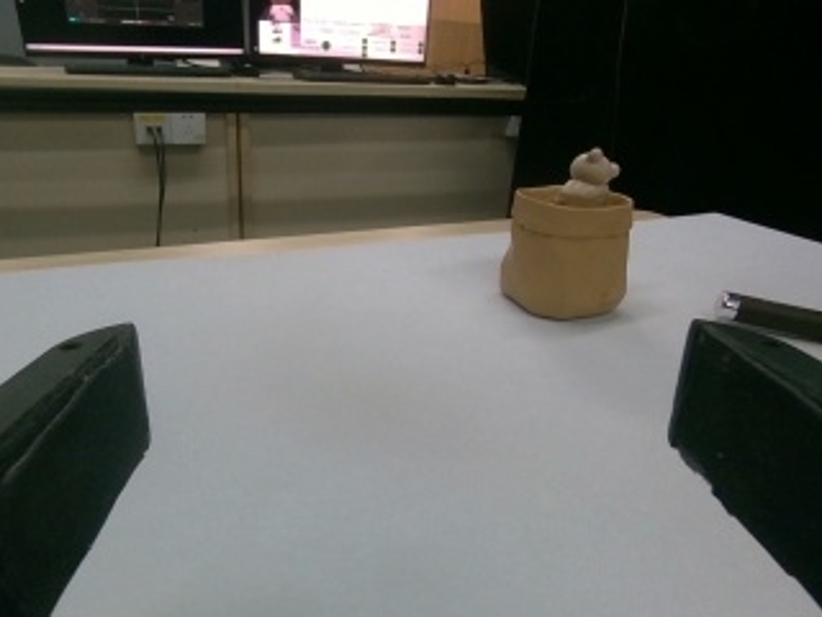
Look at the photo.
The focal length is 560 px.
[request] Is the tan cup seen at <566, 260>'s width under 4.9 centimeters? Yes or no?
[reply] no
